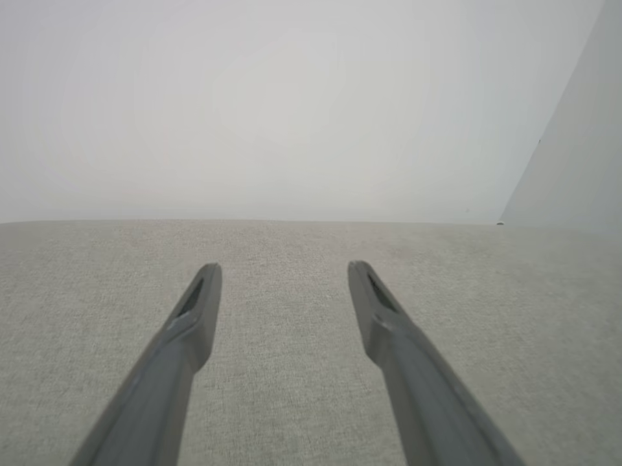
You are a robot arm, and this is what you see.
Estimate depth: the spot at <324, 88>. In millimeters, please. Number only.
531

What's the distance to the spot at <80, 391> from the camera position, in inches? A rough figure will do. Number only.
8

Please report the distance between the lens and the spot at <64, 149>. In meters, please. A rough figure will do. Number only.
0.46

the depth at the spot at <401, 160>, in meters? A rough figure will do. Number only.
0.65

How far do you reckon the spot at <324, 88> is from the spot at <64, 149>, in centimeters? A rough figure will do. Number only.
43

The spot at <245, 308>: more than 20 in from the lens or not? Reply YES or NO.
NO

